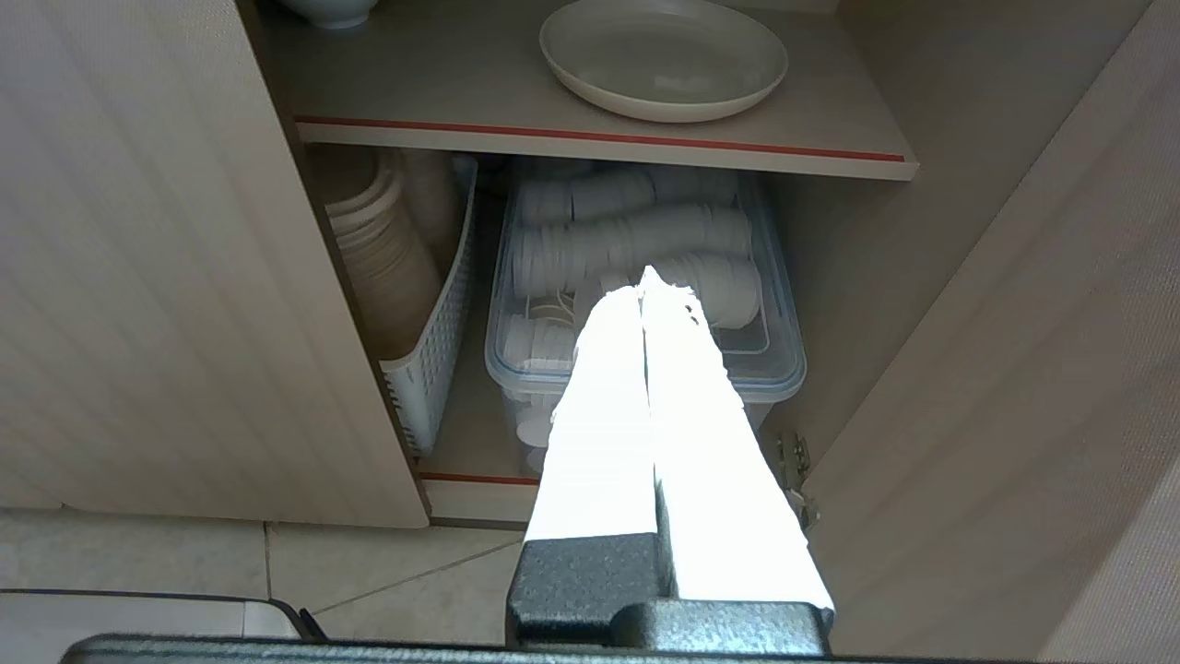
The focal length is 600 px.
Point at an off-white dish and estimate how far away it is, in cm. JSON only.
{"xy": [669, 61], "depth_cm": 51.0}
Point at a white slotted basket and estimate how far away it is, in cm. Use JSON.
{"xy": [419, 372], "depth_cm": 60.6}
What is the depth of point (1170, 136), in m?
0.246
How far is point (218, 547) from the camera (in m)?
0.718
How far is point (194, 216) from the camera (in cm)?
34.1
